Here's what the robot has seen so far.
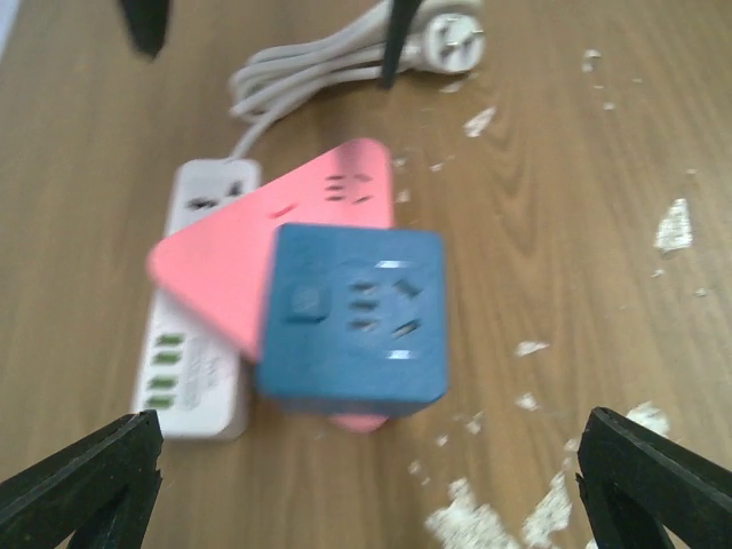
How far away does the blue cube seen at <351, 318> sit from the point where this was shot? The blue cube seen at <351, 318> appears at a camera distance of 14.4cm.
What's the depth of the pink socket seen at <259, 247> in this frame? The pink socket seen at <259, 247> appears at a camera distance of 21.5cm.
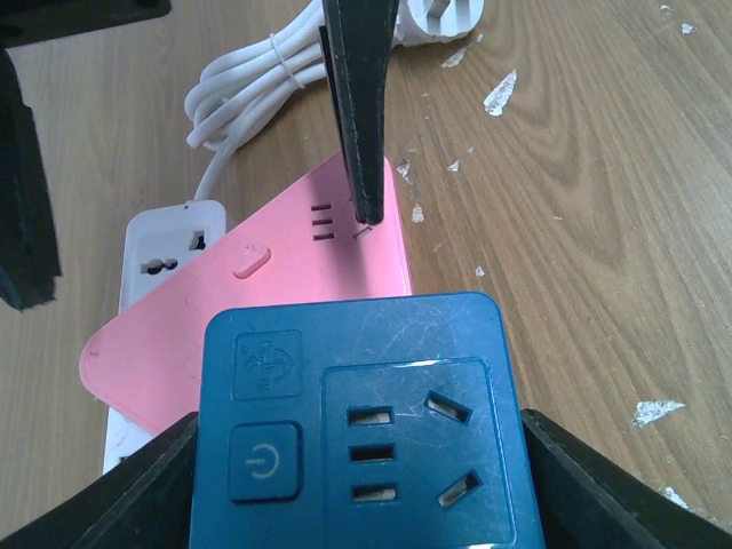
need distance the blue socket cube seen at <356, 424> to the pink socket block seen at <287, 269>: Straight-line distance, the blue socket cube seen at <356, 424> to the pink socket block seen at <287, 269>: 8.8cm.
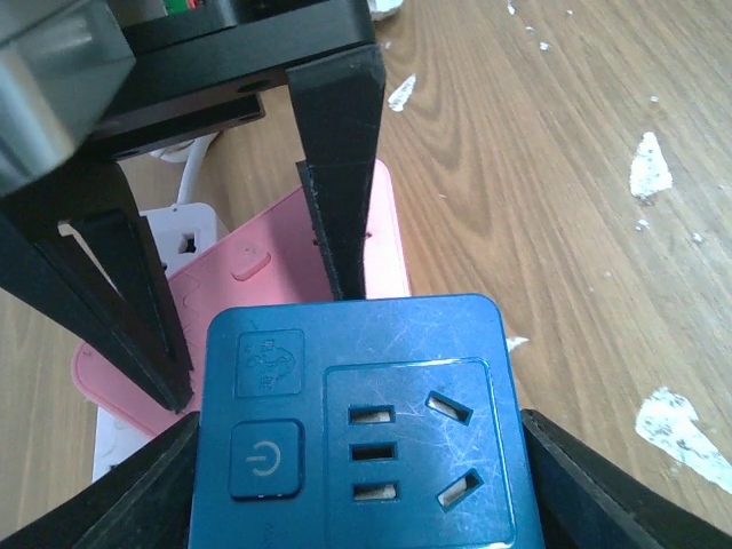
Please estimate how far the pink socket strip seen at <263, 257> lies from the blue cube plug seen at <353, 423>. The blue cube plug seen at <353, 423> lies at a distance from the pink socket strip seen at <263, 257> of about 8.3cm.
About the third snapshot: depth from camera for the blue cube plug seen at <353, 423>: The range from the camera to the blue cube plug seen at <353, 423> is 8.1cm.
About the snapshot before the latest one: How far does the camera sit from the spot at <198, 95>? The scene depth at the spot at <198, 95> is 23.9cm.
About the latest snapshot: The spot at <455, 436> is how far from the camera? Along the camera's viewing axis, the spot at <455, 436> is 7.9cm out.
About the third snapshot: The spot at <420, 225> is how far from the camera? Looking through the camera, the spot at <420, 225> is about 19.8cm away.
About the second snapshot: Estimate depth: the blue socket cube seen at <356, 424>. The estimated depth of the blue socket cube seen at <356, 424> from the camera is 7.9cm.
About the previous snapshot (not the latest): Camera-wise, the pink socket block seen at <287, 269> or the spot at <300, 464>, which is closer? Out of the pink socket block seen at <287, 269> and the spot at <300, 464>, closest to the camera is the spot at <300, 464>.
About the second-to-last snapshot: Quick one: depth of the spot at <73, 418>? The spot at <73, 418> appears at a camera distance of 25.5cm.
